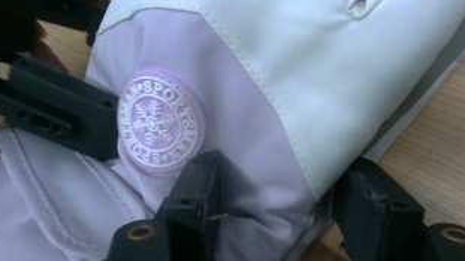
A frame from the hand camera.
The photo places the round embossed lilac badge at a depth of 9.0 centimeters.
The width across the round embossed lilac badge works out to 2.6 centimeters.
